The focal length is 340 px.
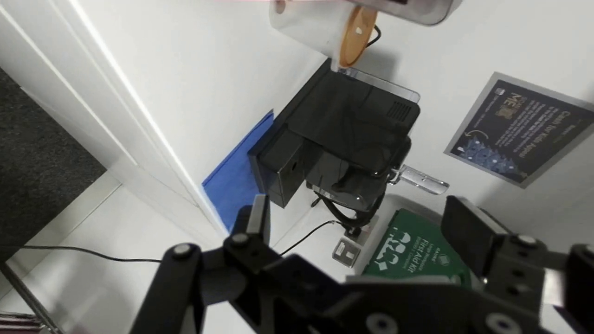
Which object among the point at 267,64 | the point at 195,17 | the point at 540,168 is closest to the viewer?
the point at 195,17

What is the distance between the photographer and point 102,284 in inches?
54.87

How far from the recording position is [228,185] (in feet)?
2.076

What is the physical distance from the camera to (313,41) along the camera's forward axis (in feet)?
1.623

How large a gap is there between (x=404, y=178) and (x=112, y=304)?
4.209 ft

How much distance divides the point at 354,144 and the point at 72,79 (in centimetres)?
46.0

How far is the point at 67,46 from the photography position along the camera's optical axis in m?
0.365

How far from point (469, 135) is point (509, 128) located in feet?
0.344

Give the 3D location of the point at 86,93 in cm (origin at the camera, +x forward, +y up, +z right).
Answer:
(48.1, 10.7, -30.0)

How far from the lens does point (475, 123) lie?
34.97 inches

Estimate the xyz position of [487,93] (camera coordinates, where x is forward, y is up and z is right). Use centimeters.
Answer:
(79.7, 17.7, 44.1)

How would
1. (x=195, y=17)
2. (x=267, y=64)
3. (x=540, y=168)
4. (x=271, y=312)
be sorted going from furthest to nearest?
(x=540, y=168)
(x=267, y=64)
(x=195, y=17)
(x=271, y=312)

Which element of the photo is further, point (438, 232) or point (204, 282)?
point (438, 232)

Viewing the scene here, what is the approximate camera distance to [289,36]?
52.5 cm

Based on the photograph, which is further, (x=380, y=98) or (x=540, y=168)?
(x=540, y=168)

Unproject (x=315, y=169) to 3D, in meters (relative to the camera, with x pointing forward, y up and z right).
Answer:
(0.711, -0.001, 0.035)

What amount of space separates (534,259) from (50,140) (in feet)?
5.298

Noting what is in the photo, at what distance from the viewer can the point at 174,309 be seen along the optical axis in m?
0.084

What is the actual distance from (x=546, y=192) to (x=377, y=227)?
555mm

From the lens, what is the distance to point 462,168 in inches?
41.55

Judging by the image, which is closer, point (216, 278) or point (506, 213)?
point (216, 278)

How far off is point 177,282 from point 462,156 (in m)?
1.062

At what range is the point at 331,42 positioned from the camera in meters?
0.471
